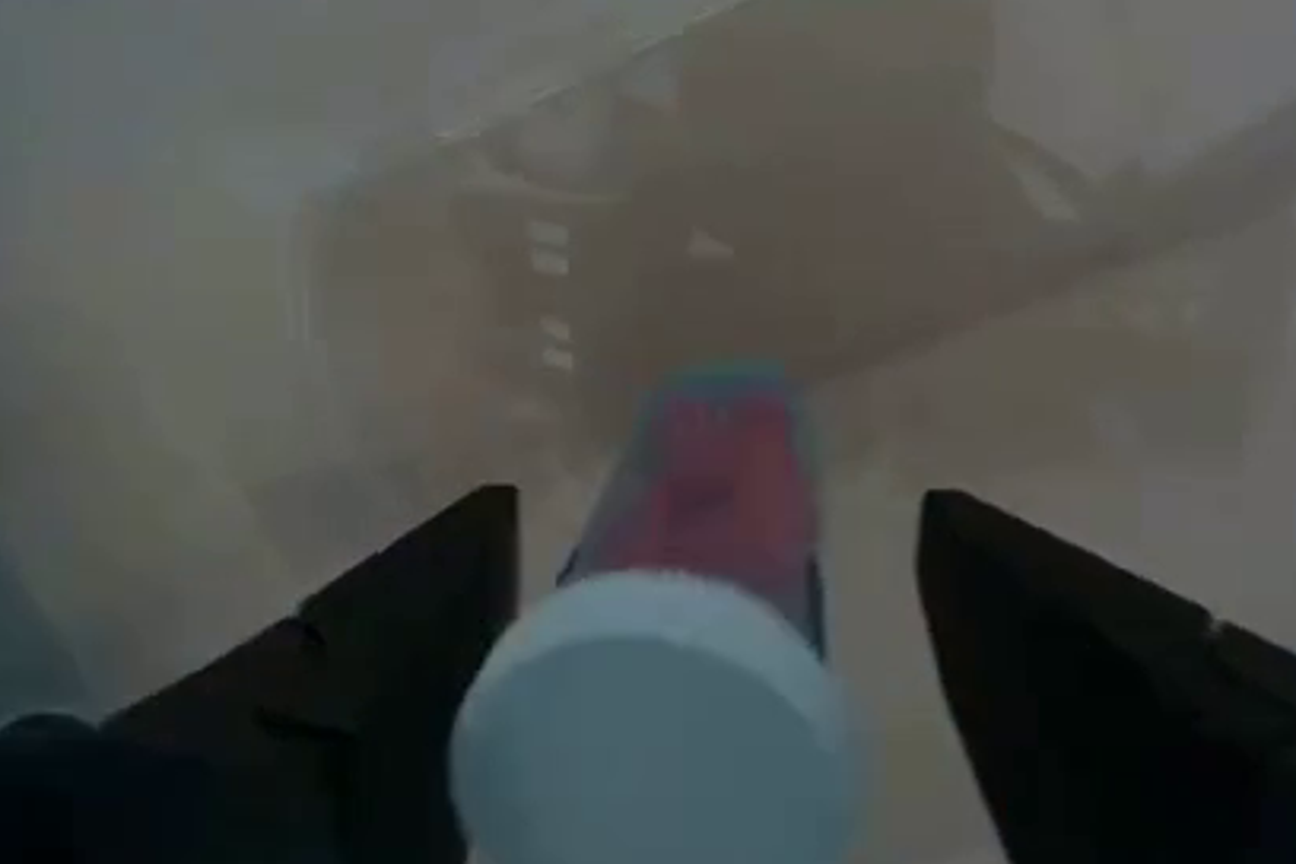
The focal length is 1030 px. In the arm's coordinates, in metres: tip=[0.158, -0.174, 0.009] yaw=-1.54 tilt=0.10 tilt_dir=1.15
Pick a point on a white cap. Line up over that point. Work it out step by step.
White cap: pixel (655, 741)
Spot straight below the gripper: (734, 541)
Gap right in the picture ≈ -0.005 m
Gap up in the picture ≈ 0.008 m, after correcting for the viewing angle (in raw pixels, the point is below the landing spot)
Picture right, in the arm's axes = (cos(yaw), sin(yaw)) = (cos(-1.54), sin(-1.54)) = (0.031, -1.000)
Picture up, in the arm's axes = (-sin(yaw), cos(yaw)) = (1.000, 0.031)
Move = gap right * picture right + gap up * picture up = -0.005 * (0.031, -1.000) + 0.008 * (1.000, 0.031) = (0.008, 0.005) m
Target = tip + move = (0.158, -0.174) + (0.008, 0.005) = (0.166, -0.169) m
Length of the move = sqrt(0.008^2 + 0.005^2) = 0.009 m
Already lined up (within 0.02 m)? 0.009 < 0.02, so yes
